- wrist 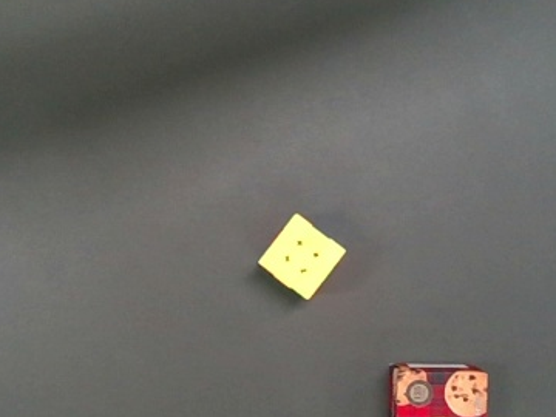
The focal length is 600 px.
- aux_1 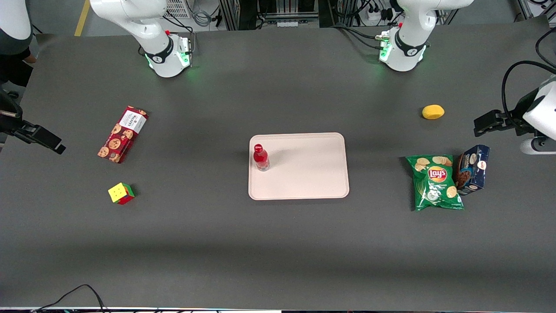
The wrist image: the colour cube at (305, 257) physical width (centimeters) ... 5.8
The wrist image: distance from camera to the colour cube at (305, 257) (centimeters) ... 53.6
